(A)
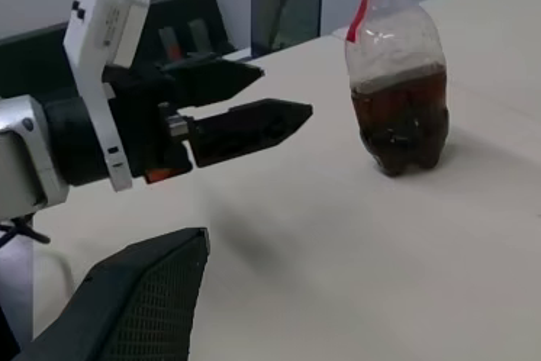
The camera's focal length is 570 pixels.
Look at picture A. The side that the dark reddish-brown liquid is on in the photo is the right.
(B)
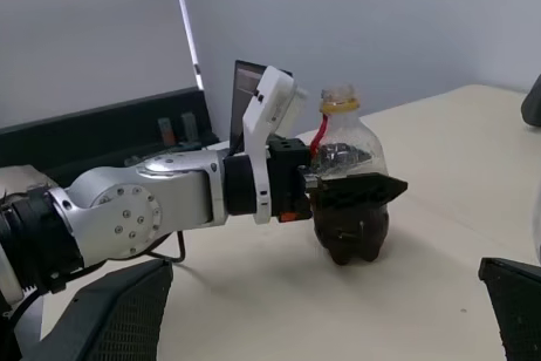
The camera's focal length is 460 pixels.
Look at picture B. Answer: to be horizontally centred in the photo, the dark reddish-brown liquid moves left.
